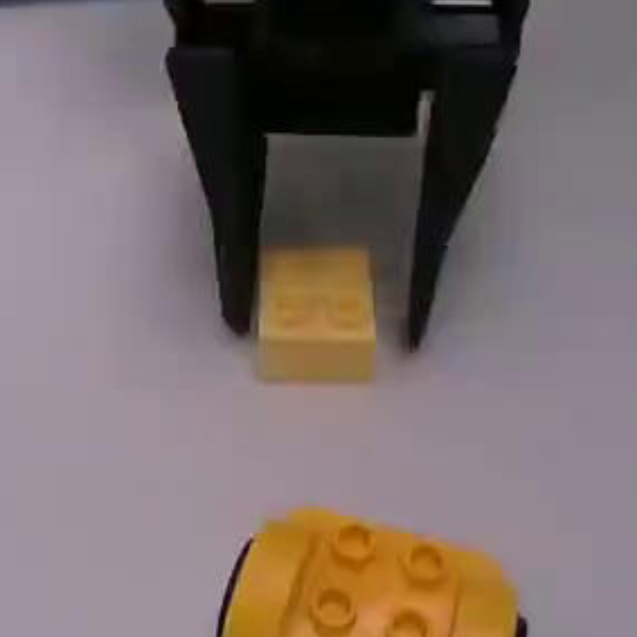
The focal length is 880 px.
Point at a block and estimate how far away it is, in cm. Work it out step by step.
Position in the image: (316, 320)
Edge pixels: (317, 248), (317, 381)
Size in pixels = 381 - 248 = 133 px
Real size: about 4.1 cm
Distance from the camera = focal length * real size / size in pixels = 880 * 4.1 / 133 = 27.1 cm
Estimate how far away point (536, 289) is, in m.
0.276
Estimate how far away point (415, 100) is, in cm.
24.6
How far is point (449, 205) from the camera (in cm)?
23.9
